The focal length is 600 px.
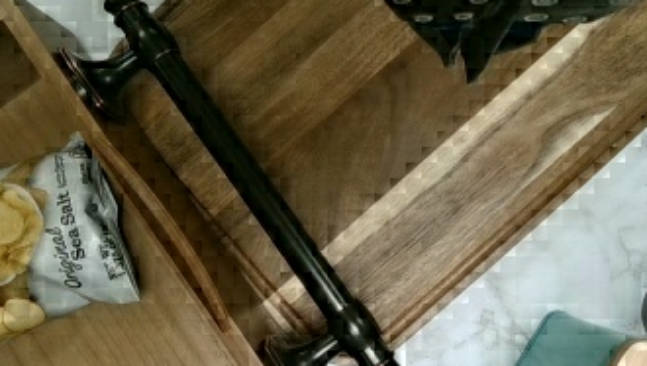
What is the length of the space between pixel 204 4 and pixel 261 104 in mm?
90

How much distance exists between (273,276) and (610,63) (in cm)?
29.7

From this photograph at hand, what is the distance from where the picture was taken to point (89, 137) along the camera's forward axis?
37.4cm

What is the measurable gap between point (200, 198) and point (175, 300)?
76 millimetres

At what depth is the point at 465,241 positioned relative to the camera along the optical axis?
0.44m

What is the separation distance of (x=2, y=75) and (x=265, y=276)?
23.1 centimetres

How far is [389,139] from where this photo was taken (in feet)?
1.48

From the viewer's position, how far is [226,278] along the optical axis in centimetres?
39.8

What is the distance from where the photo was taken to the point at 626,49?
444 millimetres

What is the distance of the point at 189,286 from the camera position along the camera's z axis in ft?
1.16

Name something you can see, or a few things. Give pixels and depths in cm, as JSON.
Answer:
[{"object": "tray", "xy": [508, 139], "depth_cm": 44.5}, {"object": "drawer", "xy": [67, 333], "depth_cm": 43.7}]

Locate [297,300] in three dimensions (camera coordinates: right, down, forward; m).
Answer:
(-0.019, 0.086, 0.447)

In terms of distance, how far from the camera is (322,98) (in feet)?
1.49

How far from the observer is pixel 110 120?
404 millimetres

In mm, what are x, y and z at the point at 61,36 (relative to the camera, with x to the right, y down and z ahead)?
(-186, -105, 438)
